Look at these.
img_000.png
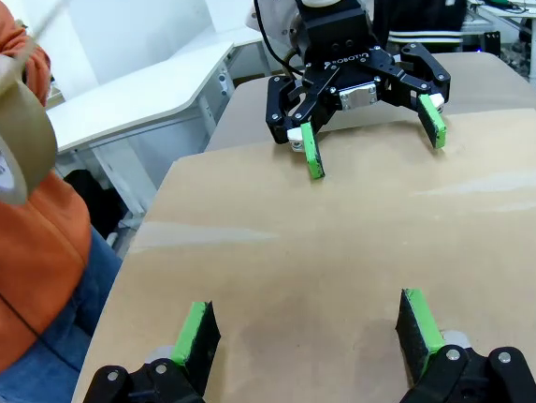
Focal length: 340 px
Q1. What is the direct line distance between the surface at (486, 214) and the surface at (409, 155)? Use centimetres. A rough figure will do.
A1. 8

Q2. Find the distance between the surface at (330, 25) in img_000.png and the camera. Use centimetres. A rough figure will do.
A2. 24

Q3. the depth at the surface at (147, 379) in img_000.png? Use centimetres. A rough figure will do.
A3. 10

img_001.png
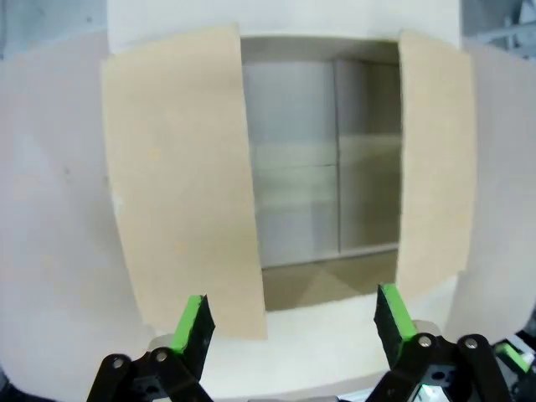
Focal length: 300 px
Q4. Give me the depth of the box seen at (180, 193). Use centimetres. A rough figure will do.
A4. 21

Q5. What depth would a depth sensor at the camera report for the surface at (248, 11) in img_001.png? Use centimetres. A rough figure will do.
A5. 23

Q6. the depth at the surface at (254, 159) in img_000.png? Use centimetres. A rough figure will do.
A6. 30

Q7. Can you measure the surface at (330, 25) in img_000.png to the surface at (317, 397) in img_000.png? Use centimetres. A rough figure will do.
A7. 25

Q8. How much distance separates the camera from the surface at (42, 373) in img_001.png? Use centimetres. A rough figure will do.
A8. 31

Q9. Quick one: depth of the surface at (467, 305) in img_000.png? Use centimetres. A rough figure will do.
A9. 14

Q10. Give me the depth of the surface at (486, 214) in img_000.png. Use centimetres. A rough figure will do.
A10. 18

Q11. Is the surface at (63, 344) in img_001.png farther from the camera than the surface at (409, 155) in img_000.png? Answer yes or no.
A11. yes

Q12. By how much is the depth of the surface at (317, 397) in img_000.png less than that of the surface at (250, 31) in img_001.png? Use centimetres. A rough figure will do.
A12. 11

